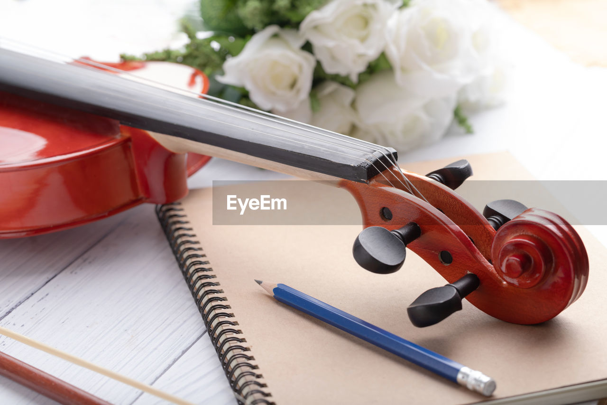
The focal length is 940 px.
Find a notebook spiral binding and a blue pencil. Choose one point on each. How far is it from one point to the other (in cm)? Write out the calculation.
Notebook spiral binding: pixel (212, 308), depth ≈ 41.0 cm
Blue pencil: pixel (382, 338), depth ≈ 37.8 cm
Offset across the image ≈ 7.2 cm
Depth offset = 41.0 − 37.8 = 3.2 cm
Total distance = √(offset across the image² + depth offset²) = √(7.2² + 3.2²) = 7.9 cm
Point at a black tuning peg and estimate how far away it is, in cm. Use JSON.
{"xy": [440, 301], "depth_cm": 36.2}
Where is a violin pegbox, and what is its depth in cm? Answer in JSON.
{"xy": [470, 247], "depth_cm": 38.1}
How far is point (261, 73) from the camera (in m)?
0.525
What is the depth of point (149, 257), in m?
0.467
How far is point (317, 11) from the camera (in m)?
0.518
